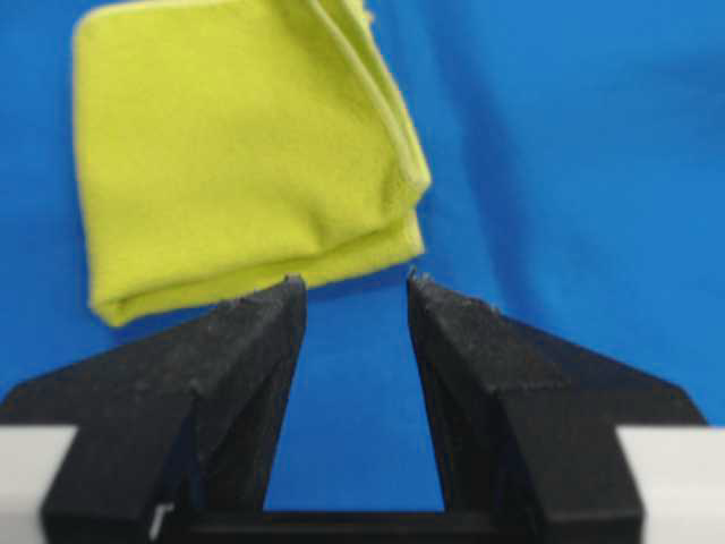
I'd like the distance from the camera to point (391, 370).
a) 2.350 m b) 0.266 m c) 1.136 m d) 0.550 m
b) 0.266 m
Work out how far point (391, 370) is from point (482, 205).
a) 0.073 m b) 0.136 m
a) 0.073 m
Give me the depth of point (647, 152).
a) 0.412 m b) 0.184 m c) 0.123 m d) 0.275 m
d) 0.275 m
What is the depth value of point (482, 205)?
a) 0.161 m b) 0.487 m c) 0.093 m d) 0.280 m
d) 0.280 m
